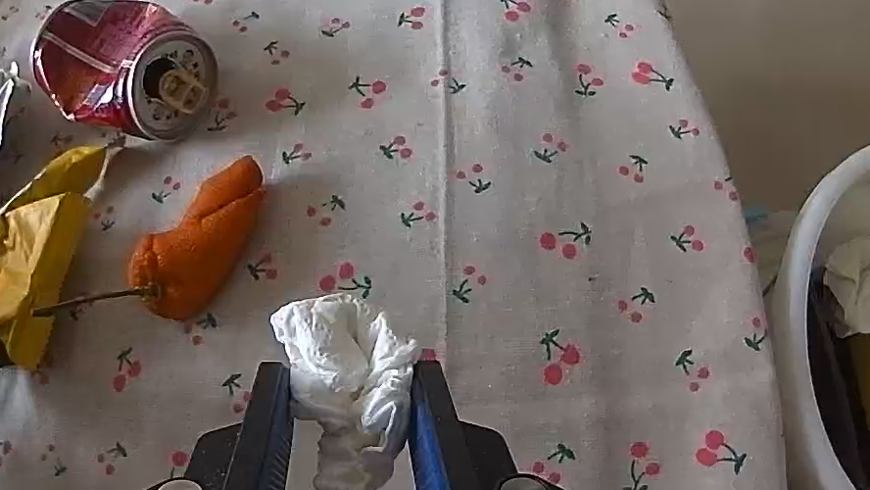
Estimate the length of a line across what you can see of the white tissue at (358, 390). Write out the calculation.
Actual size ≈ 4.0 cm
Edge pixels: (334, 294), (383, 484)
Apparent size = sqrt((383 - 334)^2 + (484 - 294)^2) = 196 px
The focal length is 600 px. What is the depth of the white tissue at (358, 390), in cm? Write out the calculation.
Distance from the camera = focal length * actual size / apparent size = 600 * 4.0 / 196 = 12.2 cm
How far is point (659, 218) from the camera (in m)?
0.20
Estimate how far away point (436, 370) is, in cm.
11.3
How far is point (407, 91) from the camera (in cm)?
24.2
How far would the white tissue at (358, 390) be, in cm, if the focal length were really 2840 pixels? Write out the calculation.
Distance from the camera = focal length * actual size / apparent size = 2840 * 4.0 / 196 = 58.0 cm
